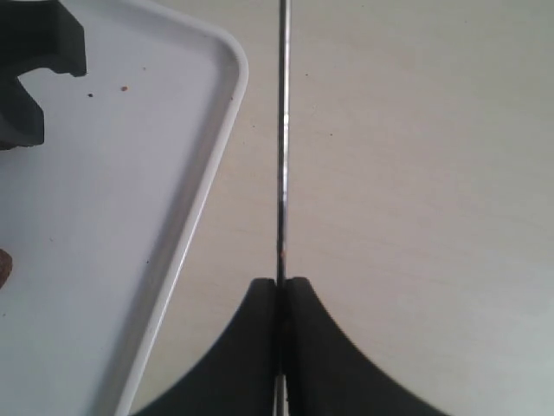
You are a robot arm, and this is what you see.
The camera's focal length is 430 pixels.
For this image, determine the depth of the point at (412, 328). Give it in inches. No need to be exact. Looks like 10 in.
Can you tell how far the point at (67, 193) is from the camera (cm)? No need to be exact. Approximately 24 cm.
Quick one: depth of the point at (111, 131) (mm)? I'd estimate 254 mm.
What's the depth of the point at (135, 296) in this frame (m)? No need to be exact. It's roughly 0.24 m from the lens.
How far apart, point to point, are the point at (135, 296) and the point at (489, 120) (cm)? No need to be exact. approx 26 cm
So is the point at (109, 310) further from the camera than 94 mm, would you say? Yes
